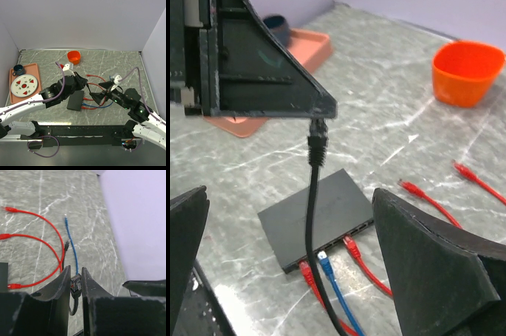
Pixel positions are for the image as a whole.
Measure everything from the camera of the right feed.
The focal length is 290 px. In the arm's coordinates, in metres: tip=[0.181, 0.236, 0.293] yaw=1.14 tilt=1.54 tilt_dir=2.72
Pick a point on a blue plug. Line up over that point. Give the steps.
Blue plug: at (323, 261)
Where the gripper would land: (342, 310)
Gap right in the picture ≈ -0.021 m
Gap up in the picture ≈ 0.060 m
Picture right, in the arm's axes = (cos(yaw), sin(yaw)) = (cos(1.14), sin(1.14)) = (0.418, 0.909)
Picture up, in the arm's axes = (-sin(yaw), cos(yaw)) = (-0.909, 0.418)
Move = gap right * picture right + gap up * picture up = -0.021 * (0.418, 0.909) + 0.060 * (-0.909, 0.418) = (-0.063, 0.006) m
New position = tip + move = (0.181, 0.236) + (-0.063, 0.006) = (0.118, 0.242) m
Distance to move = sqrt((-0.063)^2 + 0.006^2) = 0.063 m
Lined up before the move (within 0.02 m)? 0.063 >= 0.02, so no
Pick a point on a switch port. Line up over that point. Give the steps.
Switch port: at (335, 243)
Where the gripper would land: (342, 310)
Gap right in the picture ≈ -0.003 m
Gap up in the picture ≈ 0.088 m
Picture right, in the arm's axes = (cos(yaw), sin(yaw)) = (cos(1.14), sin(1.14)) = (0.418, 0.909)
Picture up, in the arm's axes = (-sin(yaw), cos(yaw)) = (-0.909, 0.418)
Move = gap right * picture right + gap up * picture up = -0.003 * (0.418, 0.909) + 0.088 * (-0.909, 0.418) = (-0.081, 0.034) m
New position = tip + move = (0.181, 0.236) + (-0.081, 0.034) = (0.100, 0.270) m
Distance to move = sqrt((-0.081)^2 + 0.034^2) = 0.088 m
Lined up before the move (within 0.02 m)? 0.088 >= 0.02, so no
